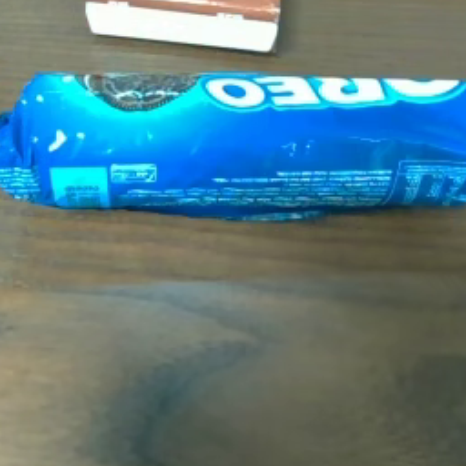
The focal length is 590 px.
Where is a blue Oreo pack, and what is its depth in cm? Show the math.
Position in the image: (217, 146)
Opposite edges: (269, 77), (269, 219)
Span in the image = 219 - 77 = 142 px
Actual span ≈ 4.6 cm
Depth = focal length × actual span / span in the image = 590 × 4.6 / 142 = 19.1 cm
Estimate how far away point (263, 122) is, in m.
0.175
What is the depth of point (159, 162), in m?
0.175
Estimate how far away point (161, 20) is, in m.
0.229
